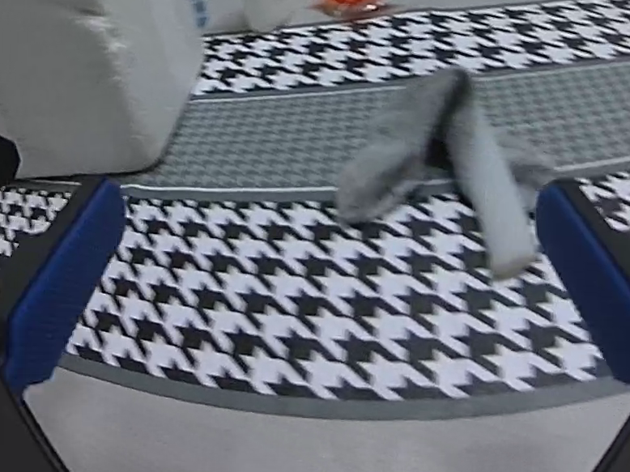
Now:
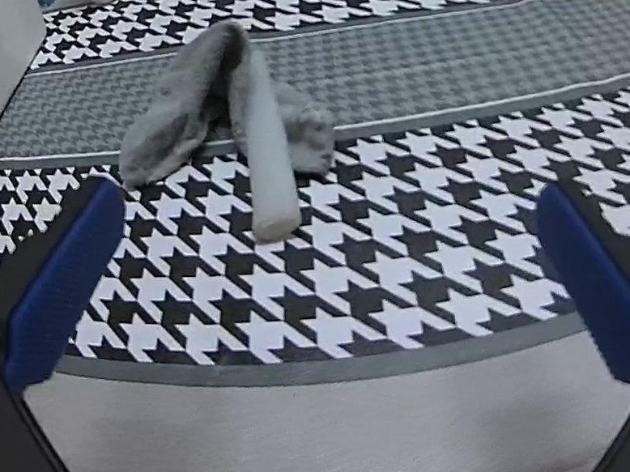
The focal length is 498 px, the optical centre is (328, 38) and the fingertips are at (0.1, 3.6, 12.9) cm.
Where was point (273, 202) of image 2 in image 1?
[509, 241]
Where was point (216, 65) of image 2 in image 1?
[443, 108]
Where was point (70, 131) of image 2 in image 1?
[260, 164]
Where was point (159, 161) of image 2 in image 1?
[378, 200]
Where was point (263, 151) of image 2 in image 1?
[492, 193]
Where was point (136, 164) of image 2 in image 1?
[357, 203]
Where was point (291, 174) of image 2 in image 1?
[524, 215]
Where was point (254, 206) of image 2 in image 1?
[488, 245]
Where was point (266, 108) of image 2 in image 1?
[491, 151]
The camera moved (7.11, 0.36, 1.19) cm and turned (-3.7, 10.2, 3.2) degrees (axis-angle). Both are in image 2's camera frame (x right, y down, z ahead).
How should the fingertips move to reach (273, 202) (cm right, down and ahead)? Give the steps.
Same point in image 1: (509, 241)
Lens distortion: too large to triangulate
Depth by eye ≈ 19.6 cm
Right of the camera ≈ -2.3 cm
Down from the camera ≈ 6.8 cm
Offset = (right, down, depth) − fingertips = (-2.3, 6.8, 19.6) − (0.1, 3.6, 12.9) = (-2.4, 3.2, 6.7) cm
Would closing now pinch that exact spot? no
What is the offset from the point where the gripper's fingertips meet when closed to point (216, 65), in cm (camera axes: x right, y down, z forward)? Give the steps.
Same point in image 1: (443, 108)
Lens distortion: small
Without the rotation = (443, 108) rotated by (3.7, -10.2, -3.2) degrees = (355, 70)
Parallax in x = 355 − 216 = 139 px
Pixels from centre = 355 − 328 = 27 px
Depth = (focal length × move right − pixels from centre × move ahead) ÷ parallax = (498 × 7.11 − 27 × 1.19) ÷ 139 = (3540.78 − 32.13) ÷ 139 = 3508.65 ÷ 139 = 25.2 cm
Right of the camera = (x − centre x) × depth ÷ focal length = (216 − 328) × 25.2 ÷ 498 = -5.7 cm
Down from the camera = (y − centre y) × depth ÷ focal length = (65 − 38) × 25.2 ÷ 498 = 1.4 cm
Offset = (right, down, depth) − fingertips = (-5.7, 1.4, 25.2) − (0.1, 3.6, 12.9) = (-5.8, -2.2, 12.3) cm
Would closing now pinch that exact spot? no
